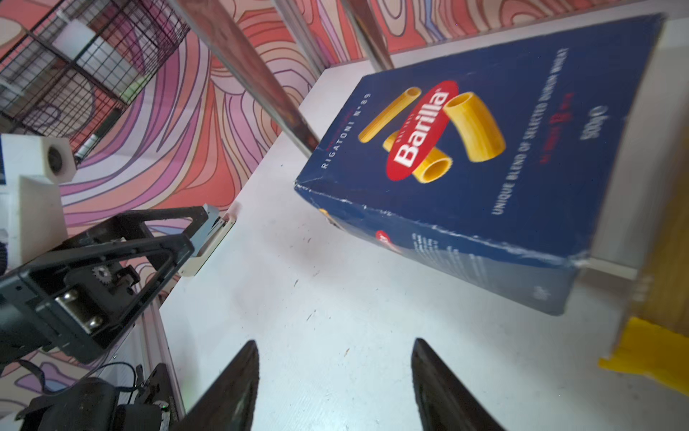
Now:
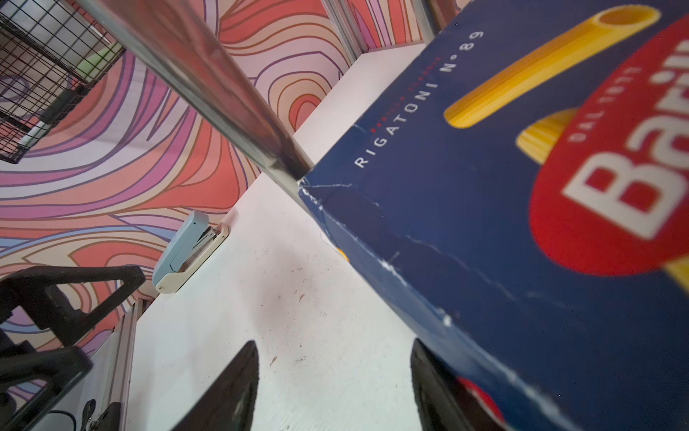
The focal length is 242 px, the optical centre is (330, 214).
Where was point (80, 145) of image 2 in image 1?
[102, 159]
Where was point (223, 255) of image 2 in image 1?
[235, 236]
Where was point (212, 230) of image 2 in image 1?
[221, 218]
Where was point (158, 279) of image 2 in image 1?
[180, 264]
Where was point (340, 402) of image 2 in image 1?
[347, 282]
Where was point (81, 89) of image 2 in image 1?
[121, 110]
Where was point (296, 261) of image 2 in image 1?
[300, 220]
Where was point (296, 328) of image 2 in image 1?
[310, 258]
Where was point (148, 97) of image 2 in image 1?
[156, 115]
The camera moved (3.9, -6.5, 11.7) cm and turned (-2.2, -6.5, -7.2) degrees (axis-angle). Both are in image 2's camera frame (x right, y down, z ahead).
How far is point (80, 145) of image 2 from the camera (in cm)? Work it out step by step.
Match in image 1: (102, 159)
Lens distortion: small
With the camera's turn undone = (102, 159) rotated by (2.2, 6.5, 7.2) degrees = (155, 130)
Parallax in x = 155 − 80 = 75 px
Pixels from centre = 155 − 330 = -175 px
Depth = (focal length × move right − pixels from centre × move ahead) / parallax = (242 × 3.9 − (-175) × 11.7) / 75 = (943.8 − (-2047.5)) / 75 = 2991.3 / 75 = 39.9 cm
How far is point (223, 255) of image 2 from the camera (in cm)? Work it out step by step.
Match in image 1: (235, 236)
Lens distortion: small
With the camera's turn undone = (235, 236) rotated by (2.2, 6.5, 7.2) degrees = (264, 216)
Parallax in x = 264 − 223 = 41 px
Pixels from centre = 264 − 330 = -66 px
Depth = (focal length × move right − pixels from centre × move ahead) / parallax = (242 × 3.9 − (-66) × 11.7) / 41 = (943.8 − (-772.2)) / 41 = 1716 / 41 = 41.9 cm
